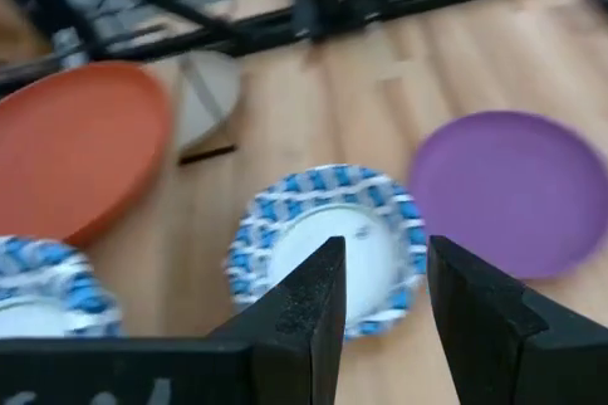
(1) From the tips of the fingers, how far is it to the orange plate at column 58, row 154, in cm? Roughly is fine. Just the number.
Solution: 33
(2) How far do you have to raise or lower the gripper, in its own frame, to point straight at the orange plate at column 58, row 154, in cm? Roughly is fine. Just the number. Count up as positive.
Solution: -4
